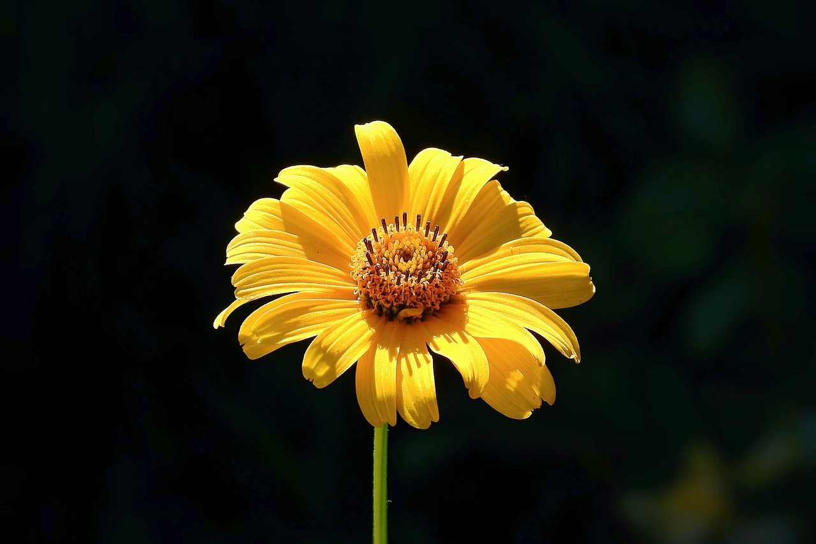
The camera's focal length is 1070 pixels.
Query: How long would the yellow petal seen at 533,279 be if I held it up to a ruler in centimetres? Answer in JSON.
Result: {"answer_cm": 2.3}
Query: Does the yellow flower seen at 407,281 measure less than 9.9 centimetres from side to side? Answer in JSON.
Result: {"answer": true}
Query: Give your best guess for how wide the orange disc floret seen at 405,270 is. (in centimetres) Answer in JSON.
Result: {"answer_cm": 2.0}
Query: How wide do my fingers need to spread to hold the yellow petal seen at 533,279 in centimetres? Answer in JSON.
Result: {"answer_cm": 0.8}
